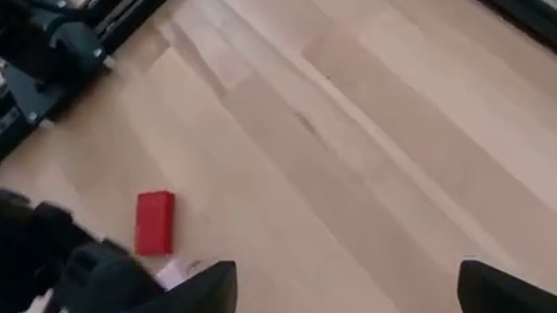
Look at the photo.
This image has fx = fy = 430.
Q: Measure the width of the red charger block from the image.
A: The red charger block: about 1.4 inches.
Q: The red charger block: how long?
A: My estimate is 2.4 inches.
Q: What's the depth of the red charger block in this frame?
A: The red charger block sits about 16.4 inches away.
